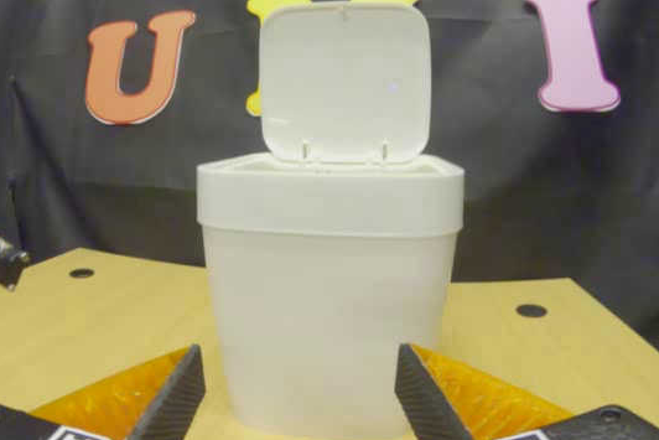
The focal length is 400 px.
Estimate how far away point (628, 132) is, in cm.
55.7
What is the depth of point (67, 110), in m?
0.87
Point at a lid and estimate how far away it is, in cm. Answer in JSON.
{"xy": [344, 51], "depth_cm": 41.4}
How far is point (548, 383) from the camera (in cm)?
35.5
